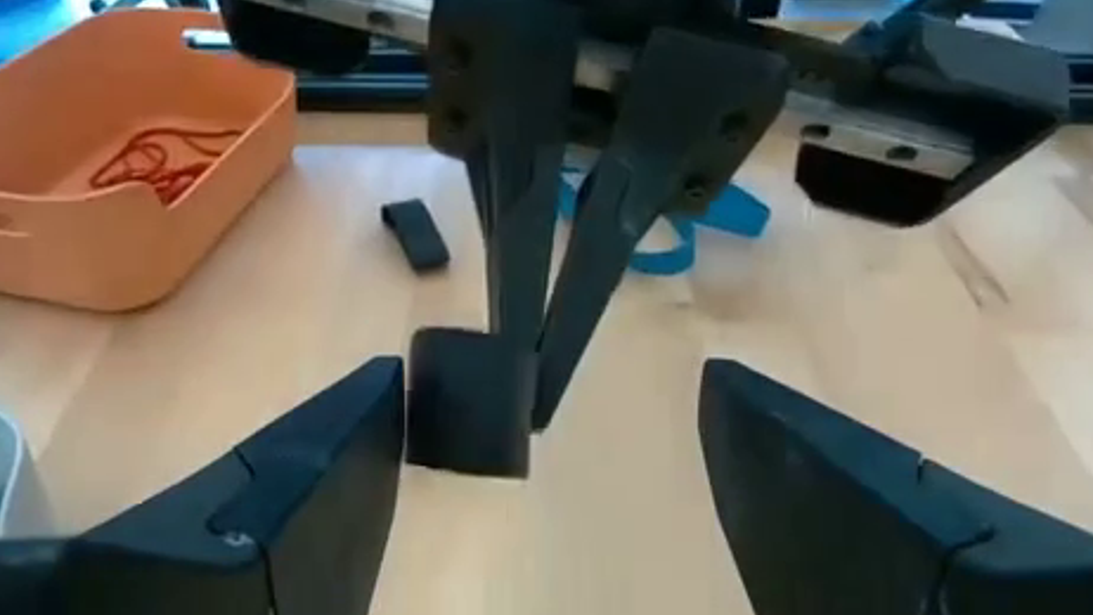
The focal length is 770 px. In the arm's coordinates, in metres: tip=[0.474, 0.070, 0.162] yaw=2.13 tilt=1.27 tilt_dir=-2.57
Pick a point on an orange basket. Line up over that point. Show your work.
Orange basket: at (13, 164)
Going straight down, the gripper lands: below the image
Error right in the image ≈ -0.280 m
Error up in the image ≈ 0.290 m
Image right, in the arm's axes = (cos(yaw), sin(yaw)) = (cos(2.13), sin(2.13)) = (-0.531, 0.848)
Image up, in the arm's axes = (-sin(yaw), cos(yaw)) = (-0.848, -0.531)
Move = error right × image right + error up × image up = -0.280 × (-0.531, 0.848) + 0.290 × (-0.848, -0.531) = (-0.097, -0.391) m
Goal = tip + move = (0.474, 0.070) + (-0.097, -0.391) = (0.377, -0.321) m
Length of the move = √((-0.097)² + (-0.391)²) = 0.403 m
Lined up before the move (within 0.02 m)? 0.403 ≥ 0.02, so no
